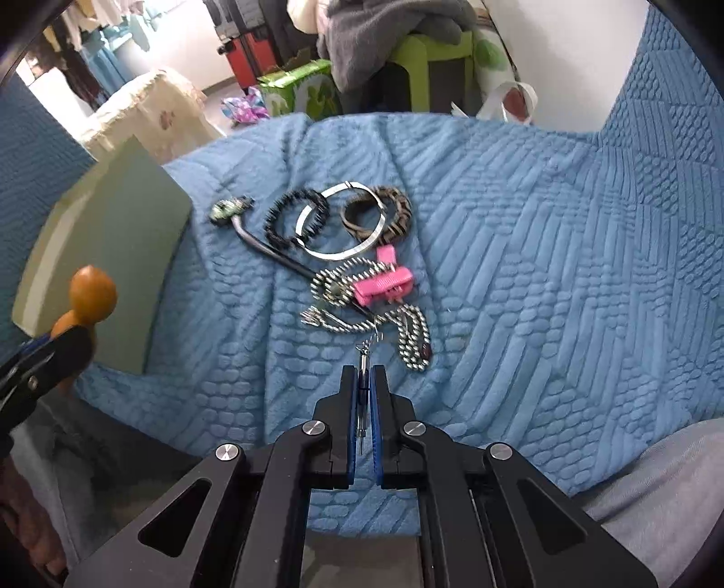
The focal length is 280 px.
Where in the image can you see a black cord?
[296,193]

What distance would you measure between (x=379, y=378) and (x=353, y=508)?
87mm

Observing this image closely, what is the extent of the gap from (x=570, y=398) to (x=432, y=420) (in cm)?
9.4

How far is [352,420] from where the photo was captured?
85 mm

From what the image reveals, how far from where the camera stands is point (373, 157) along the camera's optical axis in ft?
0.727

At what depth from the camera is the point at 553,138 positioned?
225 mm

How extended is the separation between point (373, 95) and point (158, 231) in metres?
0.631

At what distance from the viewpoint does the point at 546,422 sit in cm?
12.7

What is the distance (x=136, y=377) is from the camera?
0.577 feet

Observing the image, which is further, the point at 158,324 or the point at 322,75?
the point at 322,75

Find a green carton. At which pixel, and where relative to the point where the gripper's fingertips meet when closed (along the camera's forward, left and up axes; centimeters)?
(299, 86), offset (38.0, 14.6, 55.2)

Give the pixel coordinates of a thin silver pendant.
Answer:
[362,398]

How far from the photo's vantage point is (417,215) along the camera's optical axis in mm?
193

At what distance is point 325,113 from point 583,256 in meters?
0.715

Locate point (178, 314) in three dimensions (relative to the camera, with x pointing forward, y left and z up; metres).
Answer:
(0.191, 0.147, -0.010)

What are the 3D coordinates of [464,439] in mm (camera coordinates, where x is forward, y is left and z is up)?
(132, -58, -76)

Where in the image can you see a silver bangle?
(344,222)

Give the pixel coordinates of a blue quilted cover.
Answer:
(521, 272)

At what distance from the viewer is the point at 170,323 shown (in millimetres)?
189

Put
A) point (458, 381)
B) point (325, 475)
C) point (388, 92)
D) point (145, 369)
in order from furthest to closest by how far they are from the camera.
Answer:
point (388, 92) → point (145, 369) → point (458, 381) → point (325, 475)

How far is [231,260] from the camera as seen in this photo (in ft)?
0.643

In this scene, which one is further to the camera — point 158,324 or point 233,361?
point 158,324

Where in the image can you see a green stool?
(426, 54)
